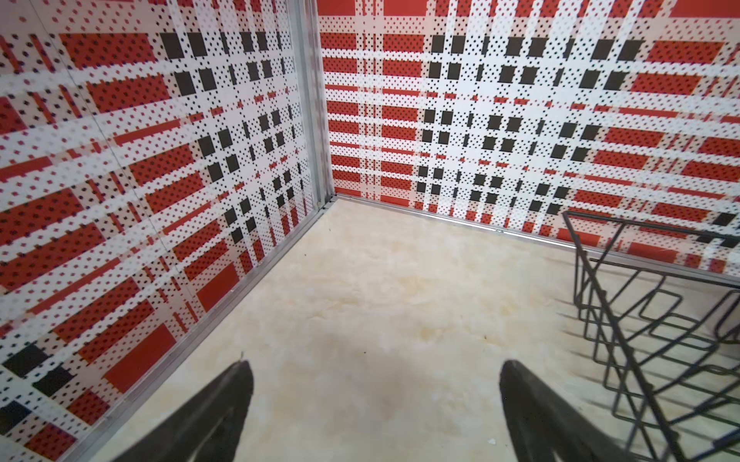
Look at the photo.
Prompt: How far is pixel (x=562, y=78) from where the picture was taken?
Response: Looks like 14.9 in.

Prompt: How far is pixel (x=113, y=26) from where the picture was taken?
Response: Looks like 9.0 in.

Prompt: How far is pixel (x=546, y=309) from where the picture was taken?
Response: Looks like 13.7 in.

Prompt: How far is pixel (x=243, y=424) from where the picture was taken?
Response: Looks like 3.5 in.

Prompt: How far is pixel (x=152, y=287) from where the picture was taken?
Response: Looks like 12.2 in.

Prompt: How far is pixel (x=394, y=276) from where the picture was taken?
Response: Looks like 15.4 in.

